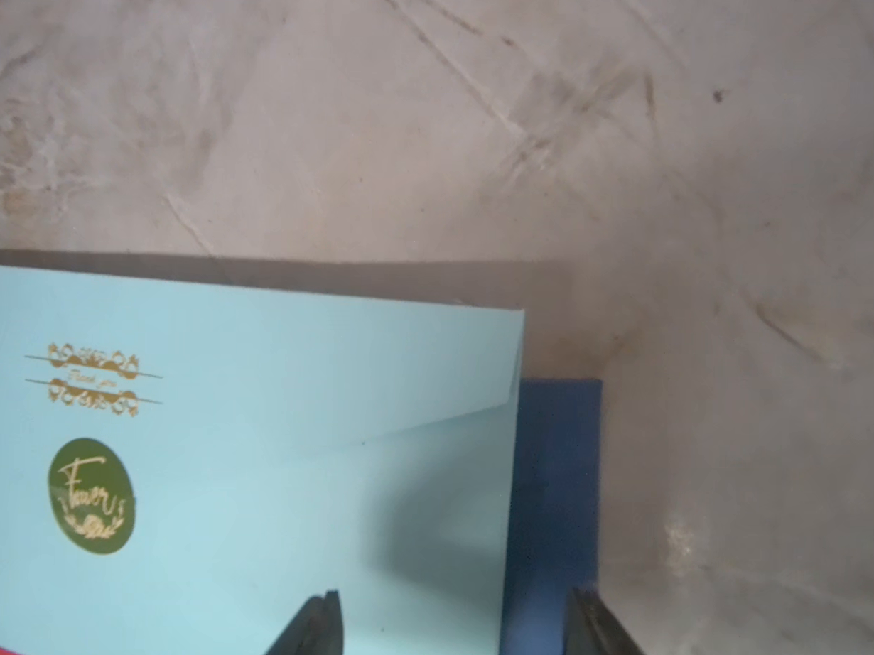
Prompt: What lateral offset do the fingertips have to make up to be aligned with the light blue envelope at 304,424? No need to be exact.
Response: 4 cm left, more or less.

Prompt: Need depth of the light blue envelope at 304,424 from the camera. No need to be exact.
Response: Roughly 11 cm from the viewpoint.

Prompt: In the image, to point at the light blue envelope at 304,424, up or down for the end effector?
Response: Move up in the image.

